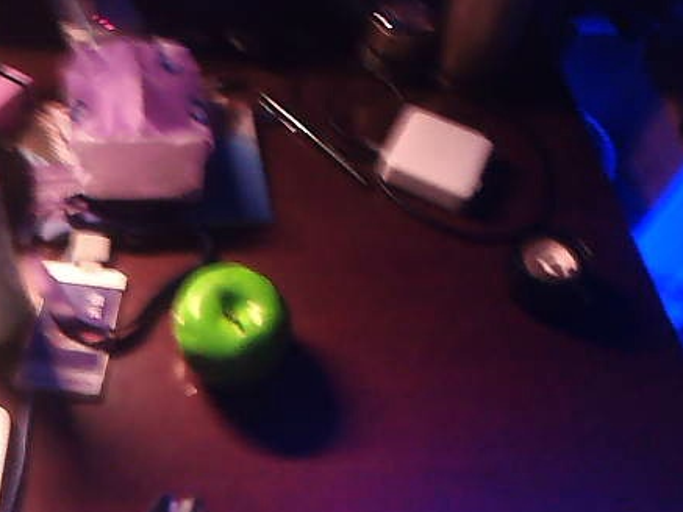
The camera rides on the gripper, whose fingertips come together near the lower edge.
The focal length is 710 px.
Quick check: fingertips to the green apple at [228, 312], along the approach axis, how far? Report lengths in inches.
12.6 in

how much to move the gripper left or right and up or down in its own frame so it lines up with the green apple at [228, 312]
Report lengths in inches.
0.3 in to the left, 7.9 in down

